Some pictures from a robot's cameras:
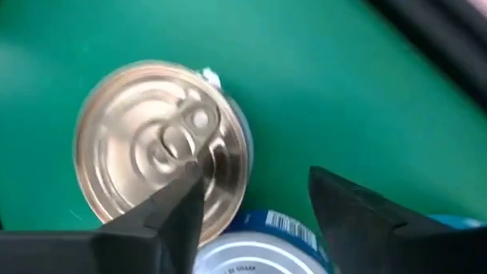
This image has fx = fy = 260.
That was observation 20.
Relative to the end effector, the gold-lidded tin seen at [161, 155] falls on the left.
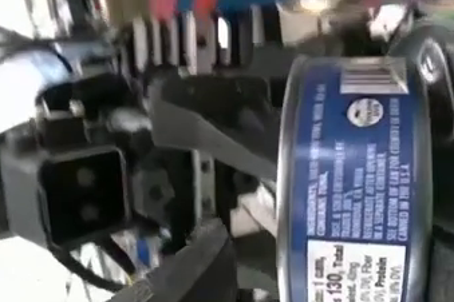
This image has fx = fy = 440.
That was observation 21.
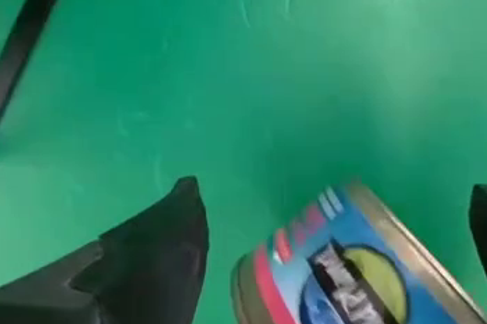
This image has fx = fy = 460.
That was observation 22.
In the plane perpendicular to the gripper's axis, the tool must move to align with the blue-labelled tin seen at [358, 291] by 0.2 cm right and 1.2 cm down.
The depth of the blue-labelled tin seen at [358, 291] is 9.7 cm.
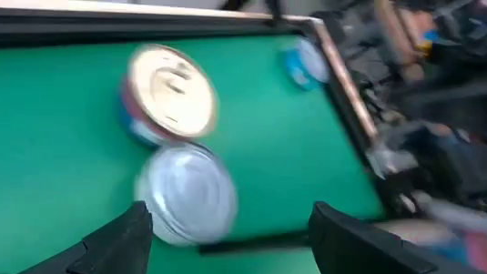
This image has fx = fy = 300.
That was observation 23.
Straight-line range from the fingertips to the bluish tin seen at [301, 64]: 44.3 cm.
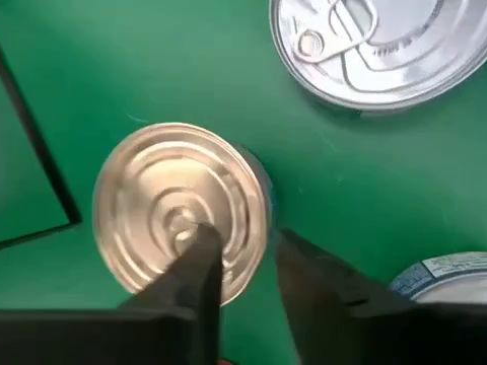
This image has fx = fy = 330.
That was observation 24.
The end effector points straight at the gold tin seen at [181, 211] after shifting 2.4 cm left and 0.1 cm up.
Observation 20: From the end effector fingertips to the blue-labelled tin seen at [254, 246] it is 3.7 cm.
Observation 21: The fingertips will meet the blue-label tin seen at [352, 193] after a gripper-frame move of 0.4 cm right, 1.7 cm up and 0.9 cm back.
